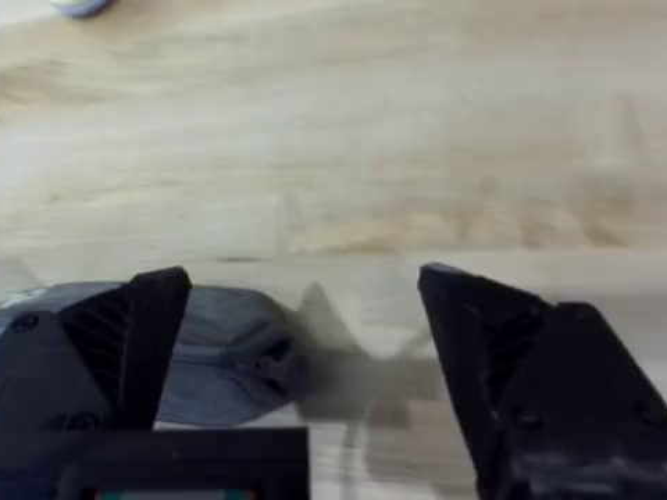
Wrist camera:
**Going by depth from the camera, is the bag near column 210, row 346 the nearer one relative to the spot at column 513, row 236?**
Yes.

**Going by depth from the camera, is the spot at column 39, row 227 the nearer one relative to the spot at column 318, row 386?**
No.

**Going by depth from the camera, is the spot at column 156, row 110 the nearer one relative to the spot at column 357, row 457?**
No.

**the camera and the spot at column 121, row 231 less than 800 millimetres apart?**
Yes.

